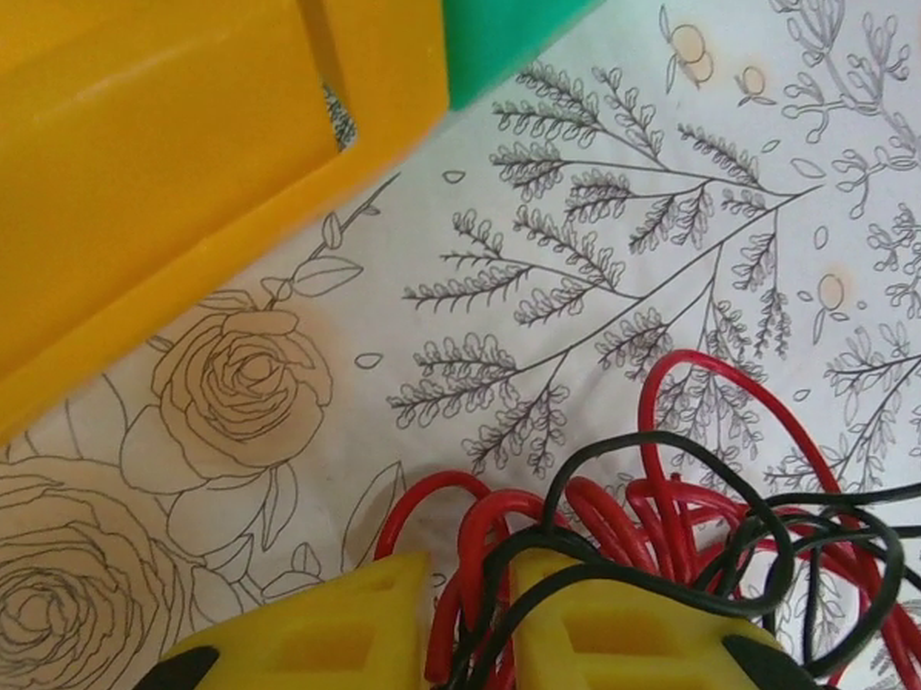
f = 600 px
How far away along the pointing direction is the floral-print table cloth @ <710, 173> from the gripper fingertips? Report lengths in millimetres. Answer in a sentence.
Depth-wise, along the approach, the floral-print table cloth @ <710, 173> lies in front of the fingers by 71 millimetres.
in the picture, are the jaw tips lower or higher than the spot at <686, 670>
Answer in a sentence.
The jaw tips are higher in the picture.
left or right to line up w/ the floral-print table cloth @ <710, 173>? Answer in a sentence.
For alignment with the floral-print table cloth @ <710, 173>, the direction of travel is right.
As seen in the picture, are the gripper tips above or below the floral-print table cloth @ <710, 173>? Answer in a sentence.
In the picture, the gripper tips are below the floral-print table cloth @ <710, 173>.
